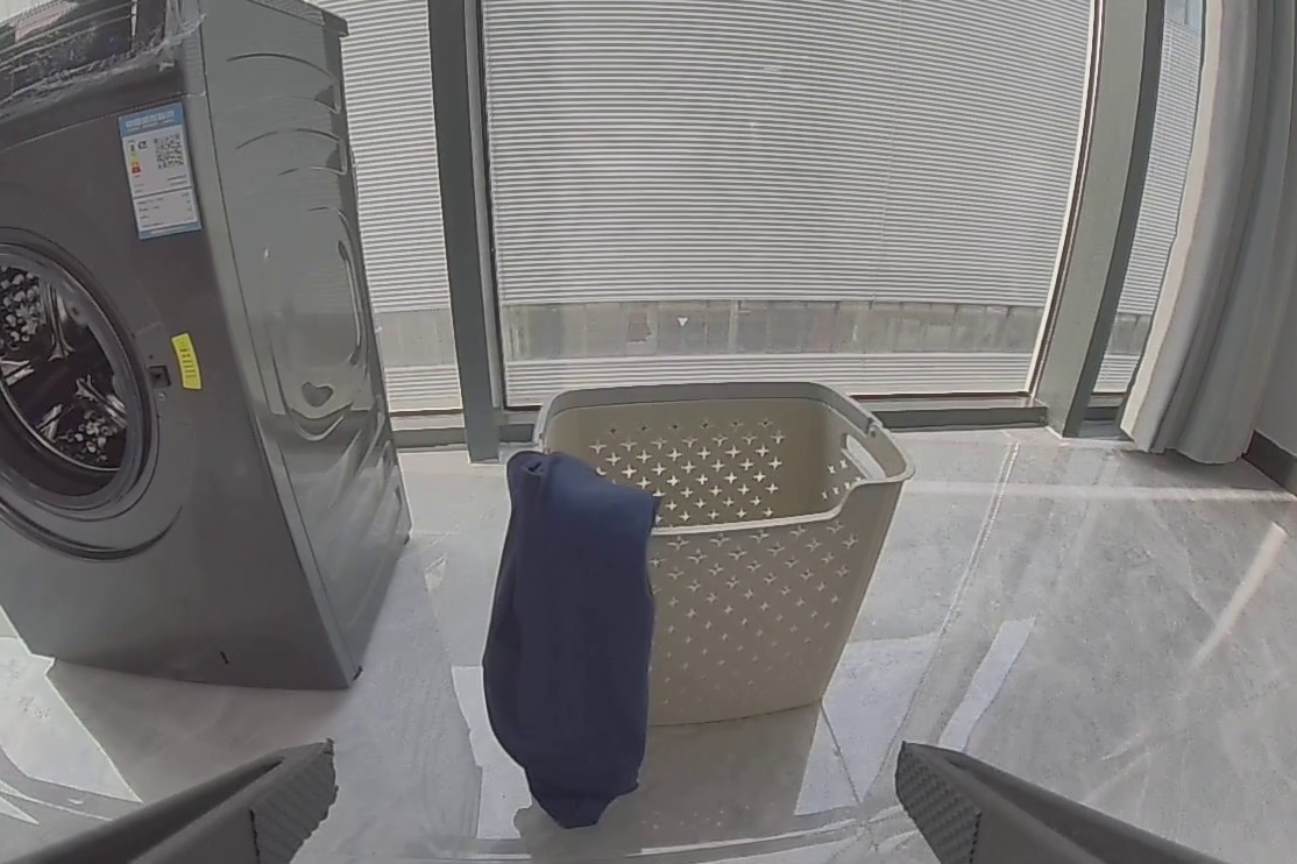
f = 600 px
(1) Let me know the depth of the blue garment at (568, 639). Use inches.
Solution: 20.7 in
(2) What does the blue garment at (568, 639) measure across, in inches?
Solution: 6.0 in
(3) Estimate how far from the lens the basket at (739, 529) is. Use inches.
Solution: 21.4 in
